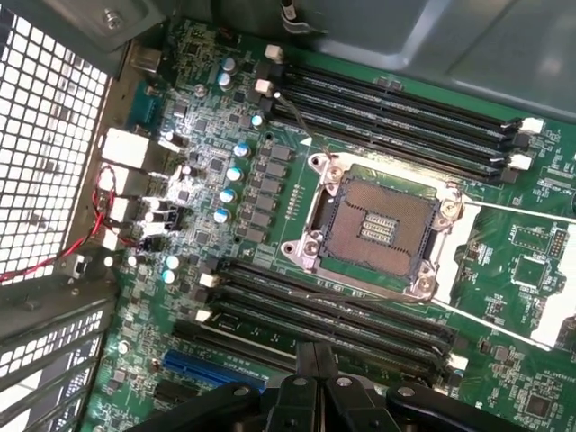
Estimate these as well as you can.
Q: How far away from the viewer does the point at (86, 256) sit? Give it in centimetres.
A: In camera coordinates, the point at (86, 256) has a depth of 20.4 centimetres.
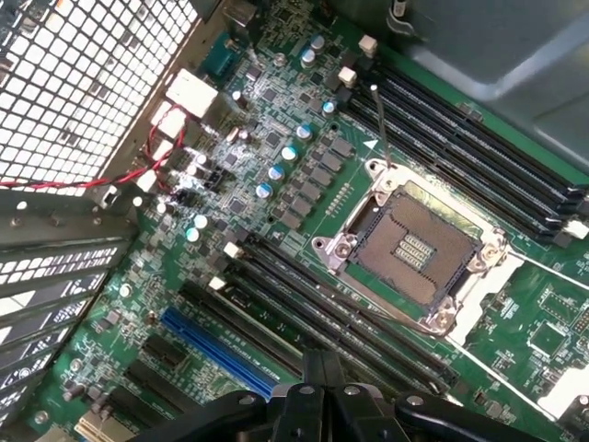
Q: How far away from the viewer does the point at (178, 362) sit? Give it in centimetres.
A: In camera coordinates, the point at (178, 362) has a depth of 21.6 centimetres.
